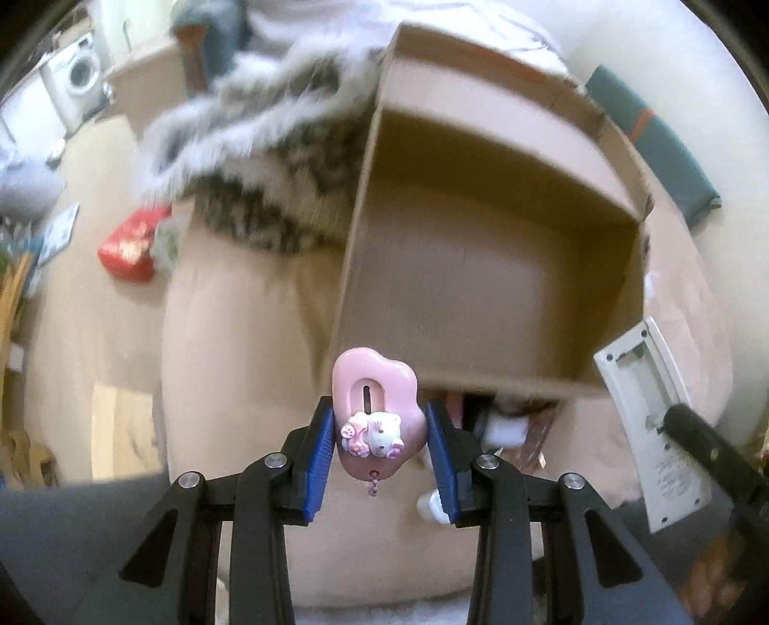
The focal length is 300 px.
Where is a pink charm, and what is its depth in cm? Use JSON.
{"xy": [380, 437], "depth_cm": 9.6}
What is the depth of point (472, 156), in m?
0.206
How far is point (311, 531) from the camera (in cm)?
20.0
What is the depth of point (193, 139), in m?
0.215
